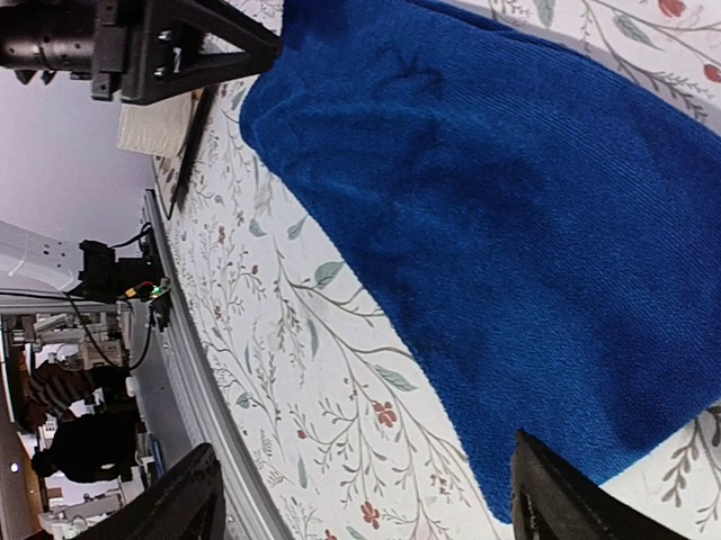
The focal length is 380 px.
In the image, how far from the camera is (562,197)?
116 mm

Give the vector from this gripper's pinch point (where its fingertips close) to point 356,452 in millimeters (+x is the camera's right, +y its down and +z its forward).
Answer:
(-5, 58, 117)

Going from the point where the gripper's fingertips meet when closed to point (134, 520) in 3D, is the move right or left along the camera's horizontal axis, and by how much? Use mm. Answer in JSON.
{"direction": "left", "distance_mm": 46}

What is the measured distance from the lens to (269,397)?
0.286 metres

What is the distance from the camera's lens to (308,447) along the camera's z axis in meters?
0.248

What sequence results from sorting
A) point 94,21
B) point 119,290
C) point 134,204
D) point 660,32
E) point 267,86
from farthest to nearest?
point 134,204 > point 119,290 > point 267,86 > point 94,21 > point 660,32

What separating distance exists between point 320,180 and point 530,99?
0.402ft

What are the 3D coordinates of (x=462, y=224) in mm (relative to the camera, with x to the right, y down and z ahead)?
(39, -17, 145)

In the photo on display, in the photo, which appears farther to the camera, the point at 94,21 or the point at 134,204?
the point at 134,204

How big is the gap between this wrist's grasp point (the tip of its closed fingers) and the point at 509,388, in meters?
0.066

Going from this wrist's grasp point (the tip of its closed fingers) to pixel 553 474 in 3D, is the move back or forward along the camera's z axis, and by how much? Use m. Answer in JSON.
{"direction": "back", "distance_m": 0.023}

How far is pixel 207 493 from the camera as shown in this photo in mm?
83

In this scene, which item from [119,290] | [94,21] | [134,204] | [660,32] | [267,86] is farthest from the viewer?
[134,204]

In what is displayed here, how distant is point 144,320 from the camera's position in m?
0.678

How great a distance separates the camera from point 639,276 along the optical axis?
9.6 cm

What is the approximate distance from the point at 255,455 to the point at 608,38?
0.380m

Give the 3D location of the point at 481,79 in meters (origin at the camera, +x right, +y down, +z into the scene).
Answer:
(0.045, -0.072, 0.130)

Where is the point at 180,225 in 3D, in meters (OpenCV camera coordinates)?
(-0.242, -0.056, 0.471)

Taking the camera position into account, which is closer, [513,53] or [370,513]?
[513,53]

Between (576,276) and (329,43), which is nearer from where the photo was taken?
(576,276)

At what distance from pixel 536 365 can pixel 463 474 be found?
70mm

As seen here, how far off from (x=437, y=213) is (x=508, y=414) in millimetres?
84

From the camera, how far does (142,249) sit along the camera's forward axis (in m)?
0.608

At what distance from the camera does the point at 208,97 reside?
1.346 feet

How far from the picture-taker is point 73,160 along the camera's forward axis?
555 millimetres

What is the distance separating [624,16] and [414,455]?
0.217 m

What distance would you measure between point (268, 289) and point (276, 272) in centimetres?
1.8
